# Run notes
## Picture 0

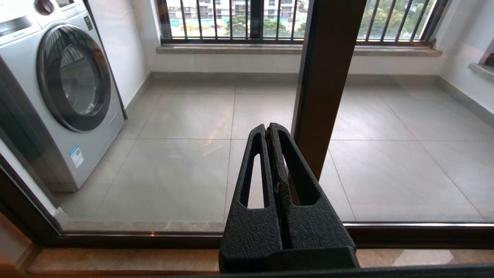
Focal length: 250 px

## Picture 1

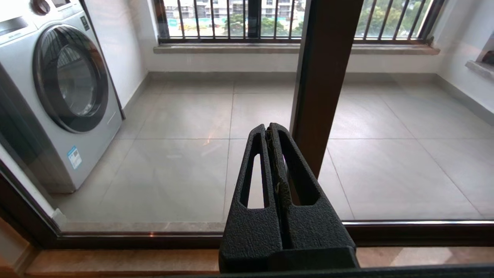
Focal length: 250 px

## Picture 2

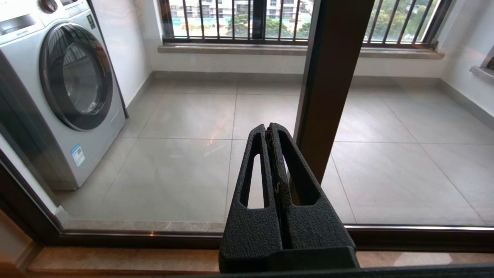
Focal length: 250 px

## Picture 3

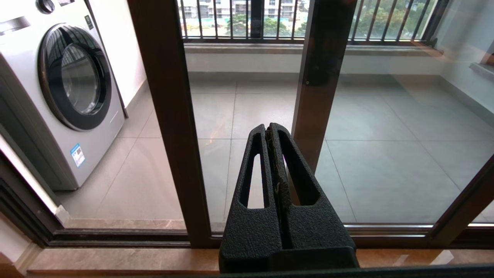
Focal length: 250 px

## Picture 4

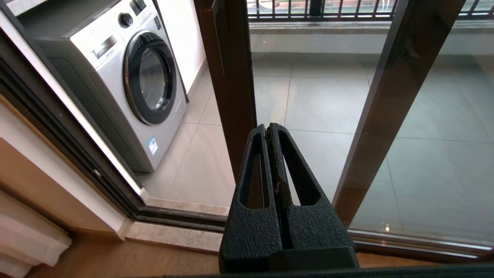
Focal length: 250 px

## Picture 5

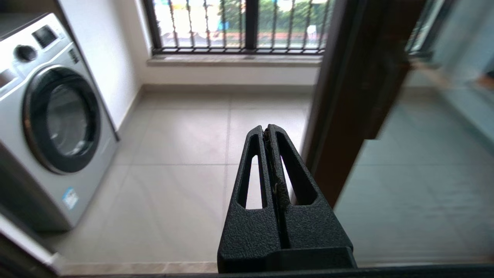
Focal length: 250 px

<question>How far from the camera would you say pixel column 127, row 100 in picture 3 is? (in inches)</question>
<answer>Measured from the camera, pixel column 127, row 100 in picture 3 is 70.3 inches away.</answer>
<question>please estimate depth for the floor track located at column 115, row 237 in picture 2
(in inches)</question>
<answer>The floor track located at column 115, row 237 in picture 2 appears at a camera distance of 40.8 inches.</answer>
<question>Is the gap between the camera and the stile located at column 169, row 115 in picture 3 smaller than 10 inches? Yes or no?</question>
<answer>No.</answer>
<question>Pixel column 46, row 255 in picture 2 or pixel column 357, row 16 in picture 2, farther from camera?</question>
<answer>Between pixel column 46, row 255 in picture 2 and pixel column 357, row 16 in picture 2, the one lying at greater depth is pixel column 46, row 255 in picture 2.</answer>
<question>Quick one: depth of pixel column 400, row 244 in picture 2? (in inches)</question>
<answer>Pixel column 400, row 244 in picture 2 appears at a camera distance of 40.7 inches.</answer>
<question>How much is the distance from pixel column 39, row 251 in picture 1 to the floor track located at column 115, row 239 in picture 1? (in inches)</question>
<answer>The 3D distance between pixel column 39, row 251 in picture 1 and the floor track located at column 115, row 239 in picture 1 comes to 11.6 inches.</answer>
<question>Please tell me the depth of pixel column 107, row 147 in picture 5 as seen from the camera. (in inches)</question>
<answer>The camera depth at pixel column 107, row 147 in picture 5 is 60.5 inches.</answer>
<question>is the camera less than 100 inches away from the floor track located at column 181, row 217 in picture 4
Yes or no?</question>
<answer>Yes.</answer>
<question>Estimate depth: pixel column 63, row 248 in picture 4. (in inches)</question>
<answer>Along the camera's viewing axis, pixel column 63, row 248 in picture 4 is 48.3 inches out.</answer>
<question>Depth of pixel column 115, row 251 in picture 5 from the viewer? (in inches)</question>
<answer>Seen from the camera, pixel column 115, row 251 in picture 5 lies at a depth of 47.6 inches.</answer>
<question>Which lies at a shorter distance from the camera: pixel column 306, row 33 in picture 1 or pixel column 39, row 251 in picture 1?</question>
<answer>Weighing pixel column 306, row 33 in picture 1 against pixel column 39, row 251 in picture 1 for camera distance, the nearer is pixel column 306, row 33 in picture 1.</answer>
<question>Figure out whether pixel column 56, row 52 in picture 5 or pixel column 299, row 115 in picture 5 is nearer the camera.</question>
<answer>Pixel column 299, row 115 in picture 5 and pixel column 56, row 52 in picture 5 differ in depth, and the closer of them is pixel column 56, row 52 in picture 5.</answer>
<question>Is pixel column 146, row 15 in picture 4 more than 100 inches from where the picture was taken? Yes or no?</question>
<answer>No.</answer>
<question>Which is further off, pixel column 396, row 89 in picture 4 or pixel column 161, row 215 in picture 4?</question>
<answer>Out of pixel column 396, row 89 in picture 4 and pixel column 161, row 215 in picture 4, the one further from the camera is pixel column 161, row 215 in picture 4.</answer>
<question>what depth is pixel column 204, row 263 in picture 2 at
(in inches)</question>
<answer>The camera sees pixel column 204, row 263 in picture 2 at a depth of 38.0 inches.</answer>
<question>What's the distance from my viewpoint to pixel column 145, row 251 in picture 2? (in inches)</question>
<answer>Relative to the camera, pixel column 145, row 251 in picture 2 sits at a depth of 39.8 inches.</answer>
